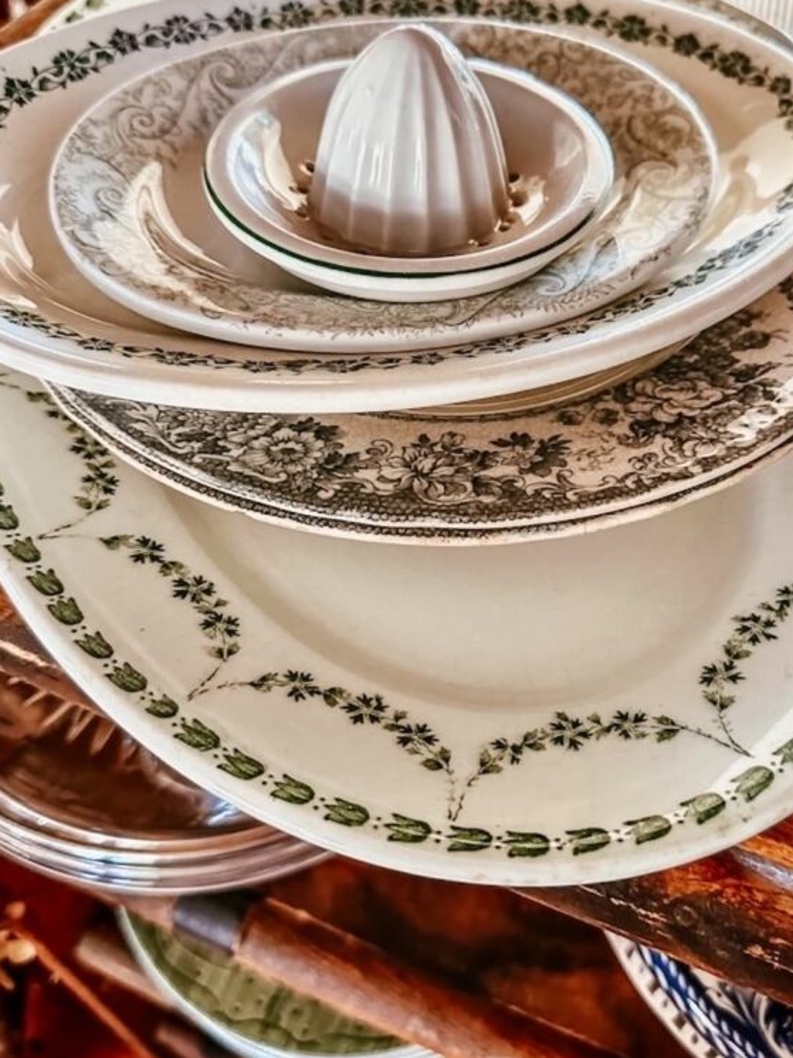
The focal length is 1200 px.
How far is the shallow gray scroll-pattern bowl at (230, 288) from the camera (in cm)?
32.1
